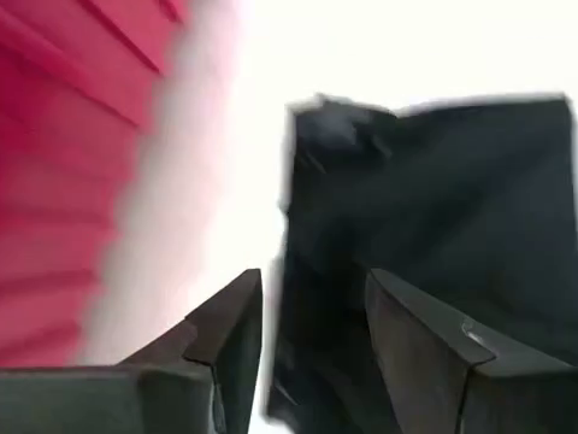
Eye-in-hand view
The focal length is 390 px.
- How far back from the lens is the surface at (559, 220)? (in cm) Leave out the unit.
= 21.0
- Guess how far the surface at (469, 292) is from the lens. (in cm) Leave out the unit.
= 20.7
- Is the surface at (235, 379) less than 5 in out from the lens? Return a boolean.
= True
